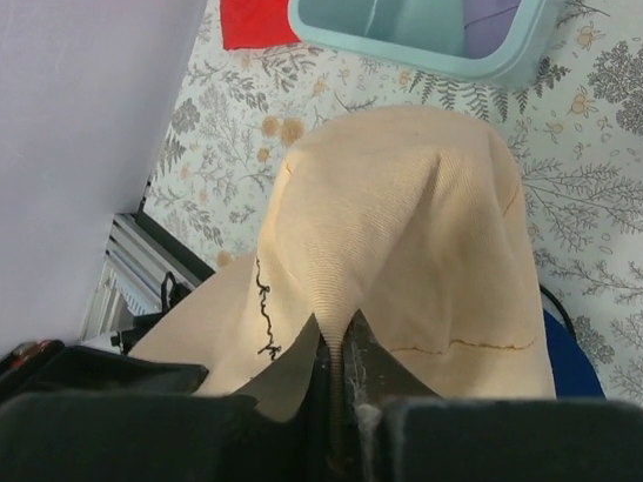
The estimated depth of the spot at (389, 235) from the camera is 0.135 m.
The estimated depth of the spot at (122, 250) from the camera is 0.827 m.
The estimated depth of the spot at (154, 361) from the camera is 0.214 m.
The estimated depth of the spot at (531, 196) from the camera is 0.428 m.
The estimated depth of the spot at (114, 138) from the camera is 0.766 m.
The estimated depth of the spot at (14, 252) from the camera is 0.744 m.
